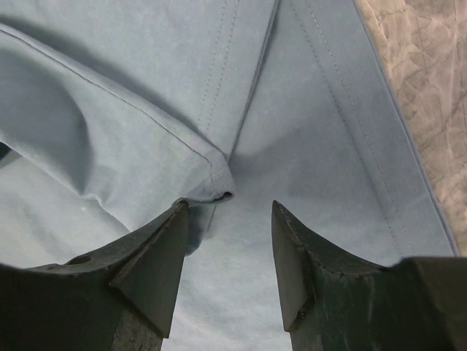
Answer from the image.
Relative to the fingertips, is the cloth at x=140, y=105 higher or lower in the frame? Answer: Higher
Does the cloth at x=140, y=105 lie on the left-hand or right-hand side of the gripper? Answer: Left
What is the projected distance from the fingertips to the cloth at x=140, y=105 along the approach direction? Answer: 2.2 inches
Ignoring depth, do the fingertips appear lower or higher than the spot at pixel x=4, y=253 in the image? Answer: Higher
